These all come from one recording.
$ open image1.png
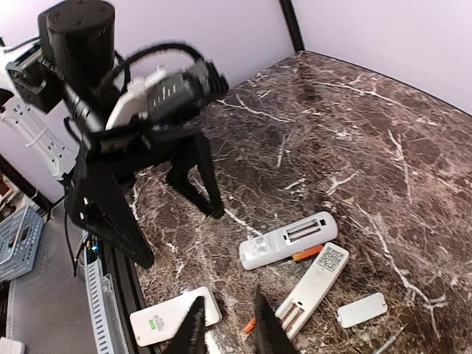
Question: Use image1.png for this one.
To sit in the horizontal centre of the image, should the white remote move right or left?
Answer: left

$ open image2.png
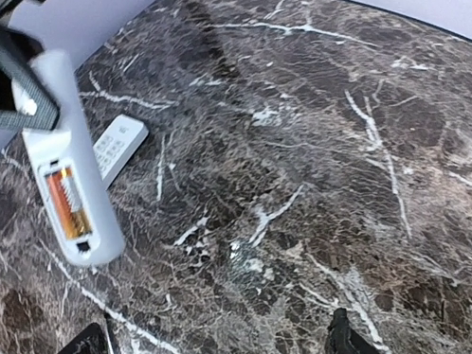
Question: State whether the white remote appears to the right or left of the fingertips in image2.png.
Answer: left

